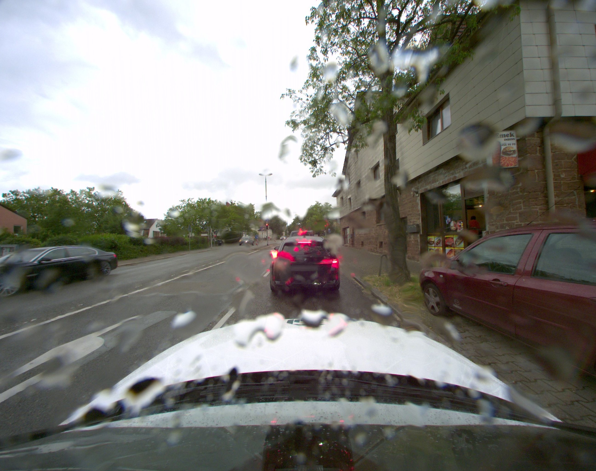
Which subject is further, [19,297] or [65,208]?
[65,208]

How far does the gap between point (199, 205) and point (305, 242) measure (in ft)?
184

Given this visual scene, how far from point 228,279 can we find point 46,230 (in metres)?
42.9

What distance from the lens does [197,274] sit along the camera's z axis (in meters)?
9.00

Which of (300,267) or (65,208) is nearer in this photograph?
(300,267)

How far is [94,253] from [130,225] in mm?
35569

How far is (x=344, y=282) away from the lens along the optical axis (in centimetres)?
528

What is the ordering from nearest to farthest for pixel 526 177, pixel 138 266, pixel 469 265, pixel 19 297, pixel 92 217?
pixel 469 265 → pixel 526 177 → pixel 19 297 → pixel 138 266 → pixel 92 217

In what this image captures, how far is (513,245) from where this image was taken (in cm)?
250

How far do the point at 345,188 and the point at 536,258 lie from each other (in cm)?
2107

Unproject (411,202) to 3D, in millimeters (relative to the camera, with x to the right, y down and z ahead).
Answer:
(5152, -1493, 10466)

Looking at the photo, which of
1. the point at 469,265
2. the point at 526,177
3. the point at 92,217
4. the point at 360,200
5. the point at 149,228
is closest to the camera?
the point at 469,265

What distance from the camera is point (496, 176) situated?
6.06 m

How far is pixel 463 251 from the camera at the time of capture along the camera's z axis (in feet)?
10.5

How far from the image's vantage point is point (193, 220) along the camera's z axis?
51.5 meters

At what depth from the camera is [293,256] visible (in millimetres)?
5446

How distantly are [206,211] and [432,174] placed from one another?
53074 millimetres

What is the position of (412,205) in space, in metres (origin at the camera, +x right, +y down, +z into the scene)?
(5.14, -1.30, 10.43)

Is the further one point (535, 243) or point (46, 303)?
point (46, 303)

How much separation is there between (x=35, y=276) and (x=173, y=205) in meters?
52.7

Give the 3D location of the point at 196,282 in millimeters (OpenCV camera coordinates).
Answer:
(-3501, 1600, 7404)

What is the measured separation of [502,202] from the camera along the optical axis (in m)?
5.95

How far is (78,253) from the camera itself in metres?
9.30
